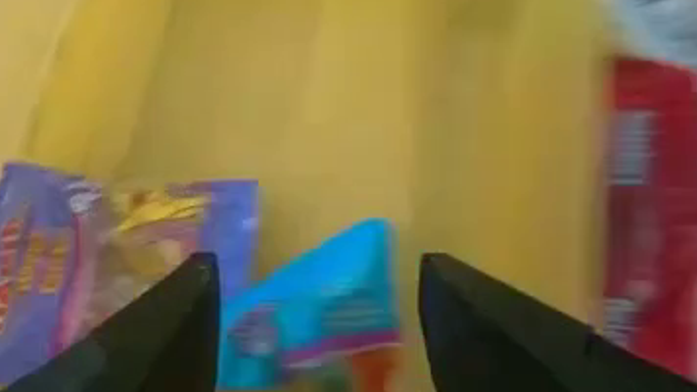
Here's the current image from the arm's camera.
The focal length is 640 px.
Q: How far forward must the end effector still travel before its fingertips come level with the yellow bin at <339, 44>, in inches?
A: 5 inches
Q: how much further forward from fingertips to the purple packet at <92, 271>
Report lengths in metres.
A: 0.07 metres
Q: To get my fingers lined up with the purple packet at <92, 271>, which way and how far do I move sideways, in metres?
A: 0.06 metres to the left
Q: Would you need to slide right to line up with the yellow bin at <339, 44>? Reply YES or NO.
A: YES
